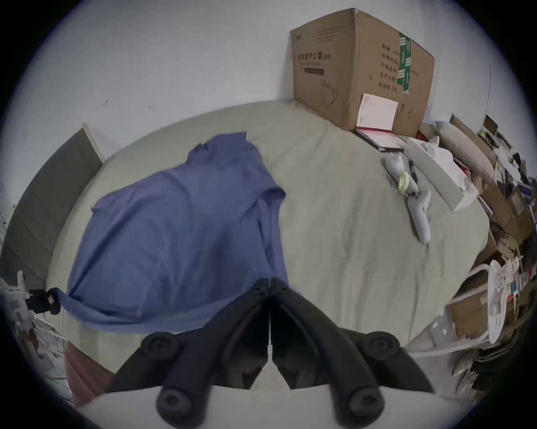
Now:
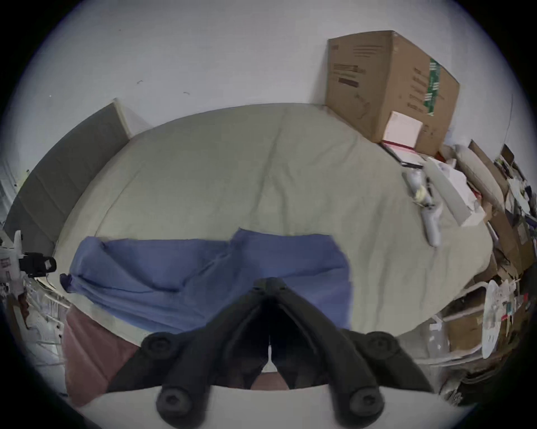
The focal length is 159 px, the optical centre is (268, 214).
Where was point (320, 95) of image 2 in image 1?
[288, 90]
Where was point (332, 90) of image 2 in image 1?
[299, 82]
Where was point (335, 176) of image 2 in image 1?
[301, 175]
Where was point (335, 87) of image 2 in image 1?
[301, 78]
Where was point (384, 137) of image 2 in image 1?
[358, 123]
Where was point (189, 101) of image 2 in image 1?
[155, 115]
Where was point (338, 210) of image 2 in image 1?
[304, 216]
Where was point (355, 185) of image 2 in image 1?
[325, 183]
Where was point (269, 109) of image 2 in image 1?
[234, 112]
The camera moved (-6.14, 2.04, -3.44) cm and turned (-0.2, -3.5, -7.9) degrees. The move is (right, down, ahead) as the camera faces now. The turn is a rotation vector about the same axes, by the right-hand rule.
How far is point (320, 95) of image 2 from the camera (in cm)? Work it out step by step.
In image 1: (288, 90)
Lens distortion: too large to triangulate
Estimated depth ≈ 84.0 cm
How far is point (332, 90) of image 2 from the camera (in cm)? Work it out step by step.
In image 1: (299, 82)
Lens distortion: too large to triangulate
Estimated depth ≈ 72.4 cm
